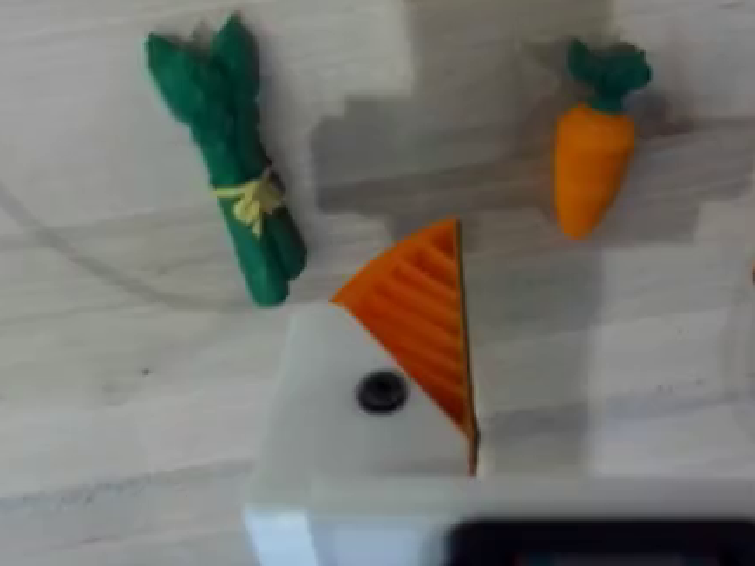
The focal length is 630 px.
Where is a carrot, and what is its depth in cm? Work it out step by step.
Position in the image: (596, 131)
Edge pixels: (583, 237), (612, 48)
Size in pixels = √((612 − 583)² + (237 − 48)²) = 191 px
True size ≈ 6.9 cm
Depth = focal length × true size / size in pixels = 630 × 6.9 / 191 = 22.8 cm
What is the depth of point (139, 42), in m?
0.219
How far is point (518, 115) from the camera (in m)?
0.243
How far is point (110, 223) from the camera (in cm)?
24.3
